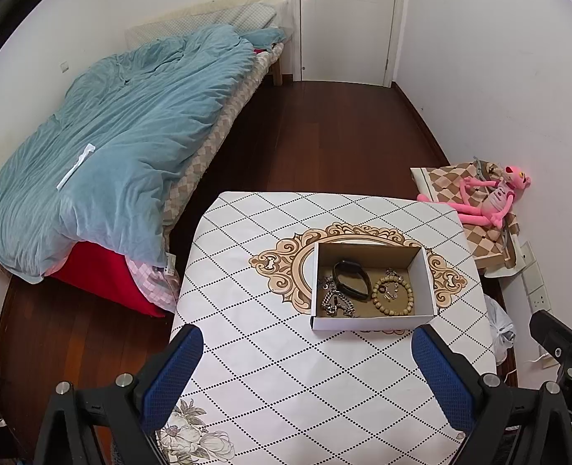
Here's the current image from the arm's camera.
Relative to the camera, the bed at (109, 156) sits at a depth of 43.1cm.
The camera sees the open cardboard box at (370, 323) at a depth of 32.4cm.
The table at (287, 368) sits 33.6cm from the camera.
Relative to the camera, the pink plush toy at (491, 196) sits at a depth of 69.0cm.
